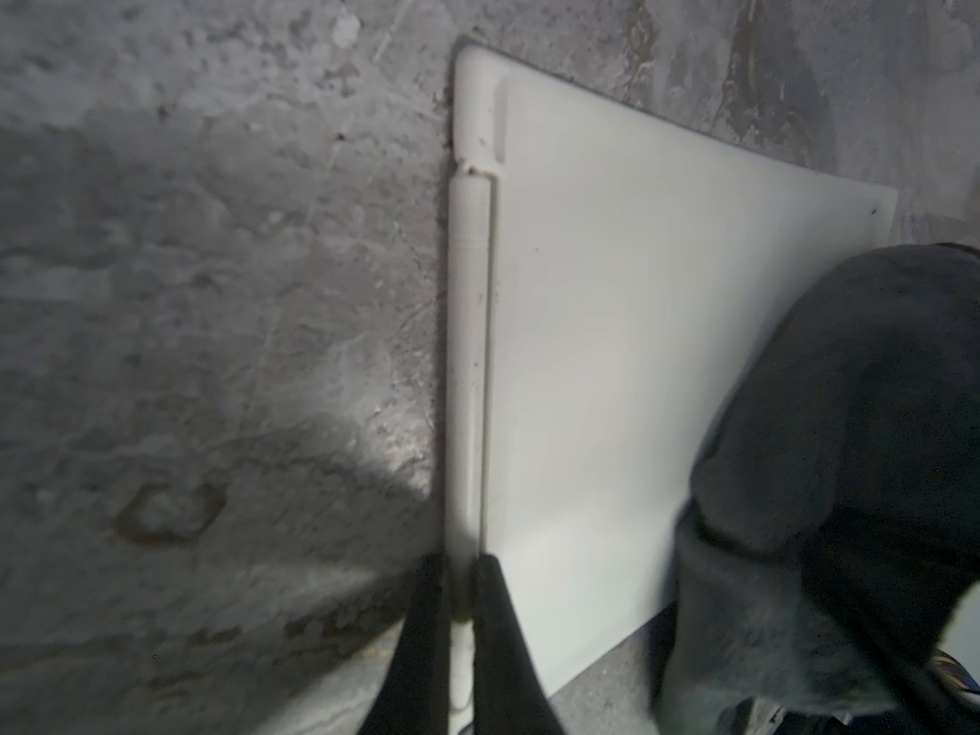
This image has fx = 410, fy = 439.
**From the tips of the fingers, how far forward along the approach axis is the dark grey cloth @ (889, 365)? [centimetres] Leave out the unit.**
5.4

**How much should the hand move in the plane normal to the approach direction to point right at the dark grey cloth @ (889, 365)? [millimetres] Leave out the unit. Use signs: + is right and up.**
[+137, +25]

